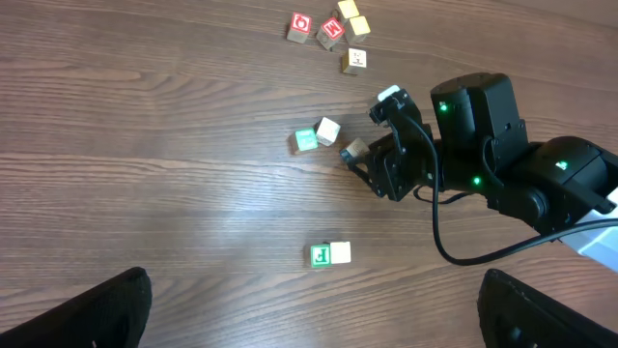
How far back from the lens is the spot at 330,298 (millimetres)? about 472 mm
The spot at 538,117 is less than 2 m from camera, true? yes
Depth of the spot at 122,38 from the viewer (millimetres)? about 436 mm
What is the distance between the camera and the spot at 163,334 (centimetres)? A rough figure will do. about 40 cm
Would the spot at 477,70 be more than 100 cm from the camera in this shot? no
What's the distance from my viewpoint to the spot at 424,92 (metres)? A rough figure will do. about 0.58 m
